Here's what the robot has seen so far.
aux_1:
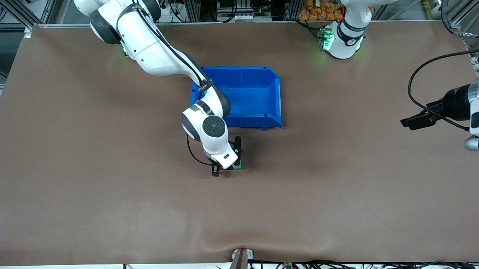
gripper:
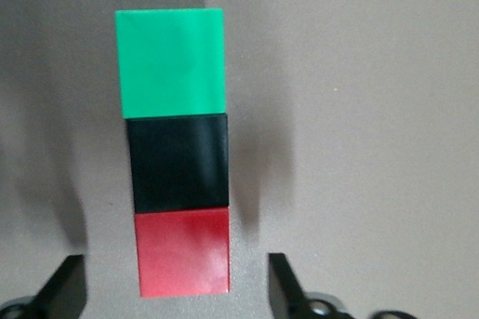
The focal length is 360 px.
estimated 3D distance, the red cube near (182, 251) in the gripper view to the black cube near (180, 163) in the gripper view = 3.3 cm
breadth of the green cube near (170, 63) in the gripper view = 3.3 cm
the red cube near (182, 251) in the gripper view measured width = 3.2 cm
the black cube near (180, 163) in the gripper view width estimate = 3.2 cm
